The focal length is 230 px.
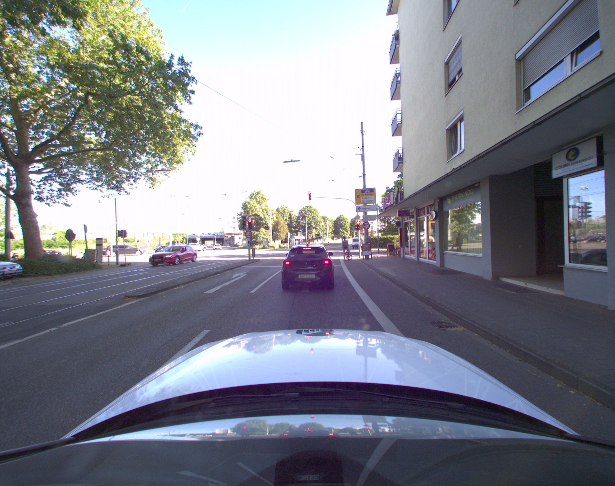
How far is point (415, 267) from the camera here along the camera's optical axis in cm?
1052

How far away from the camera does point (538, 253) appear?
7132 mm

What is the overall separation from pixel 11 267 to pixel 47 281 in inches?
115

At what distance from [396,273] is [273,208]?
5521 centimetres

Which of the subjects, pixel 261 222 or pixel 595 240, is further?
pixel 261 222

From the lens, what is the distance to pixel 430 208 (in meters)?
11.8

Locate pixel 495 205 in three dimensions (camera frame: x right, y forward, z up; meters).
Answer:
(5.61, 7.02, 1.09)

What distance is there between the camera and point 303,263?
7.06 m

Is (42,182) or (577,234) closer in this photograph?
(577,234)

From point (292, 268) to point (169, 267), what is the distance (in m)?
12.2

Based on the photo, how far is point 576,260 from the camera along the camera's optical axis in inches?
188

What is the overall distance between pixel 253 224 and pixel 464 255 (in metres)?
55.9

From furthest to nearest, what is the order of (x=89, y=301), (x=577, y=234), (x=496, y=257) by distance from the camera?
(x=496, y=257) > (x=89, y=301) > (x=577, y=234)

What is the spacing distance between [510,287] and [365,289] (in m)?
3.70

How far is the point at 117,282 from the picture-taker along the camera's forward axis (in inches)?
371

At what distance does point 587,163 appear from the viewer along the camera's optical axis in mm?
4297

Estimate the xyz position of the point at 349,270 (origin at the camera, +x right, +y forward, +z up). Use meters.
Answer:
(1.88, 11.62, -1.45)

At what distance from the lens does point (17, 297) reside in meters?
7.03

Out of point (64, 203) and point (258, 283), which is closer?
point (258, 283)

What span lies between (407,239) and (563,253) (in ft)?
38.2

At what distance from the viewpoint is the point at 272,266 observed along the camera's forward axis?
561 inches

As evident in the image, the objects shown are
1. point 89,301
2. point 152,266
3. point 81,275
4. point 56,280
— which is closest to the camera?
point 89,301

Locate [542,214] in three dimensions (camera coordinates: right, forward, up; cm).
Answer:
(712, 709, 82)
